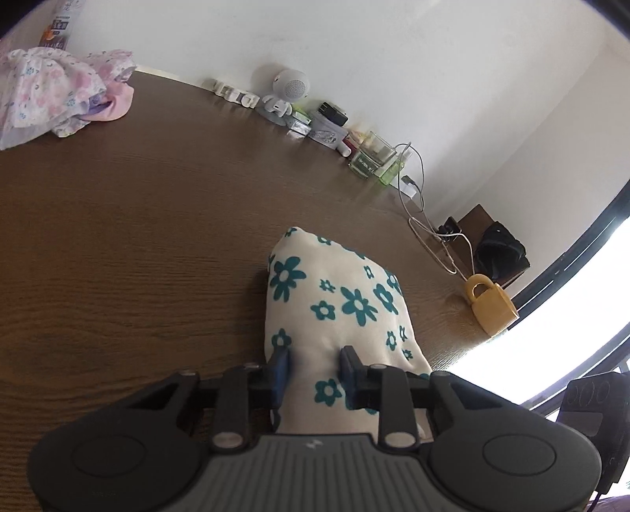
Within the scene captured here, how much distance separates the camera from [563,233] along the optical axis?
1093 mm

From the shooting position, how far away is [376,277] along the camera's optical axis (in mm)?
237

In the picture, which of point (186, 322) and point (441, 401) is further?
point (186, 322)

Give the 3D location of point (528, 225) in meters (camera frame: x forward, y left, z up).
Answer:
(1.225, -1.122, 0.316)

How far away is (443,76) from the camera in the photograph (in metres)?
0.704

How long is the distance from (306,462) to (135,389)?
4.53 inches

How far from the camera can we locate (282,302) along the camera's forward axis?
180 millimetres

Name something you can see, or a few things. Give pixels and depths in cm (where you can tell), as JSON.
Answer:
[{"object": "brown wooden table", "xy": [118, 236], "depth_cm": 17.2}, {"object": "glass jar", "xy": [372, 158]}, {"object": "yellow mug", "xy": [490, 307], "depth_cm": 54.2}]

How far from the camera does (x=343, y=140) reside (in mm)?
741

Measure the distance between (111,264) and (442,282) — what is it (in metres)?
0.546

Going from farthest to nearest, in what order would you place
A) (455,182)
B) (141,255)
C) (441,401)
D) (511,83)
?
(455,182) > (511,83) > (141,255) > (441,401)

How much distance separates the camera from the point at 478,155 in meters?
1.149

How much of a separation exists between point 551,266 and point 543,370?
57.7cm

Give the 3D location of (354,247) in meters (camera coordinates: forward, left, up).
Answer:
(0.387, -0.053, 0.049)

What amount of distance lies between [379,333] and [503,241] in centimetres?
119.9

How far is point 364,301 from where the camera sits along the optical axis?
0.202 m

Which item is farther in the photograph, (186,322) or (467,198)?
(467,198)

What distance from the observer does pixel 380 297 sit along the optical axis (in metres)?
0.221
